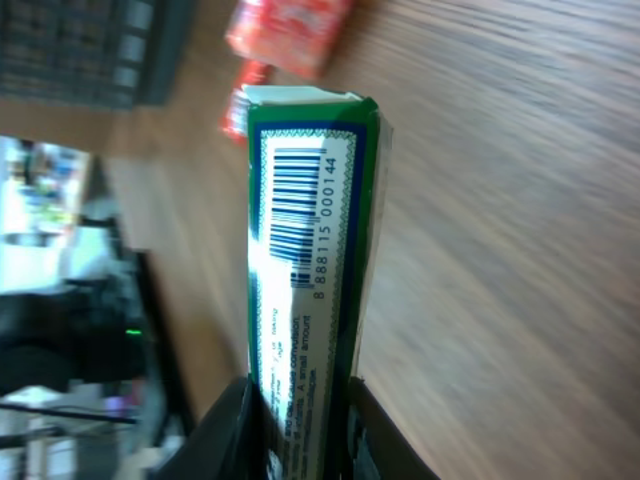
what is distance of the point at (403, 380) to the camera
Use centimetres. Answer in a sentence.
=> Its depth is about 19.7 centimetres.
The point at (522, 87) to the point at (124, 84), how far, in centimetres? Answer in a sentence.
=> The distance is about 46.7 centimetres.
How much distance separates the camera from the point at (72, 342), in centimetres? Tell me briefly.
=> Somewhere near 38.2 centimetres.
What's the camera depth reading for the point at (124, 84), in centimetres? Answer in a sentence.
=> It's about 49.4 centimetres away.
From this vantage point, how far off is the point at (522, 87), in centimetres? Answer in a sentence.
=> It's 16.2 centimetres away.
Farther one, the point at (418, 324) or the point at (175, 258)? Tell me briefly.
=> The point at (175, 258).
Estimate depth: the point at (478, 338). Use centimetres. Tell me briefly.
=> Depth: 16.9 centimetres.
